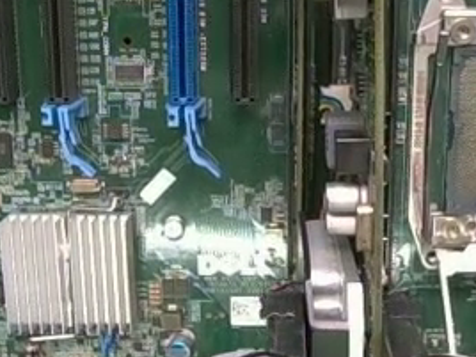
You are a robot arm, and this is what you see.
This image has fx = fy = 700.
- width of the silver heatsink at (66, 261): 45 mm
